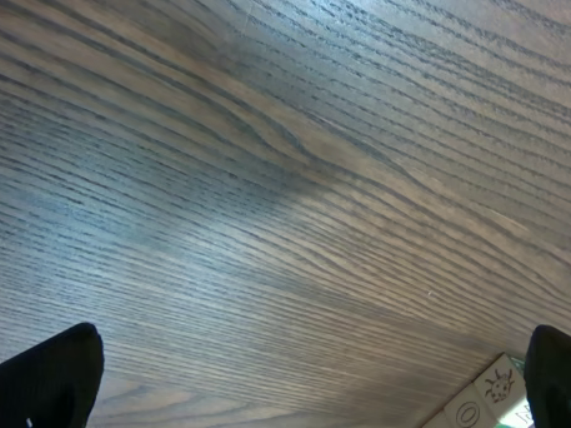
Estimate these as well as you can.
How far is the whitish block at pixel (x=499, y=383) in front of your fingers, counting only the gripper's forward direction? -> 4.3 in from the fingertips.
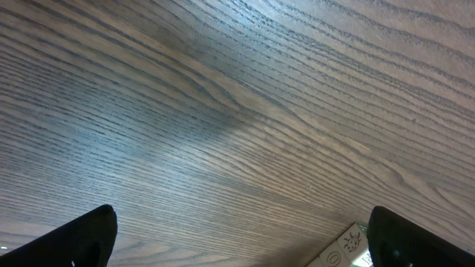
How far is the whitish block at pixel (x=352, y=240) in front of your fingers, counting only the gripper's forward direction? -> 4.3 in from the fingertips.
